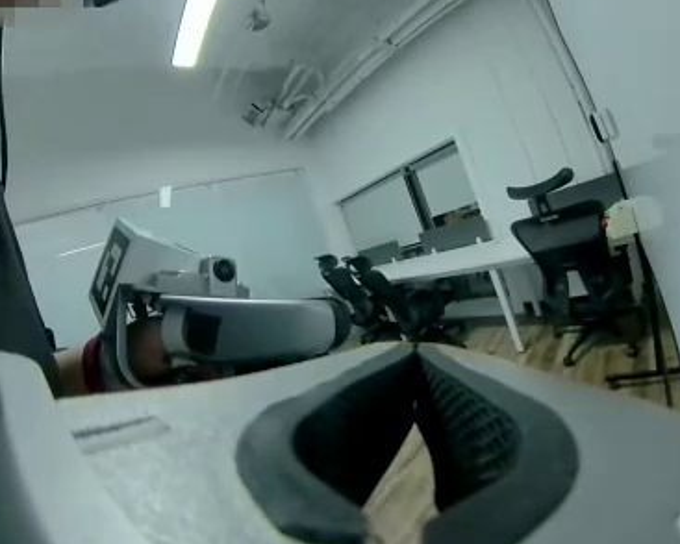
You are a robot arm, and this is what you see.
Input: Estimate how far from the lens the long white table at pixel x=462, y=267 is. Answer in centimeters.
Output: Maybe 200 cm.
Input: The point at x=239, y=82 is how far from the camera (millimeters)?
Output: 3384 mm.
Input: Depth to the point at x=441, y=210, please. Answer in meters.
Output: Looks like 2.96 m.
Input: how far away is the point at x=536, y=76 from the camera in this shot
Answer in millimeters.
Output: Looks like 1485 mm.
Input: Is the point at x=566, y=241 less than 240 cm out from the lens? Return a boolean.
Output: true
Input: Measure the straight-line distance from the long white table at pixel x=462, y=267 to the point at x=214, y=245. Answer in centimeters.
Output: That's roughly 287 cm.
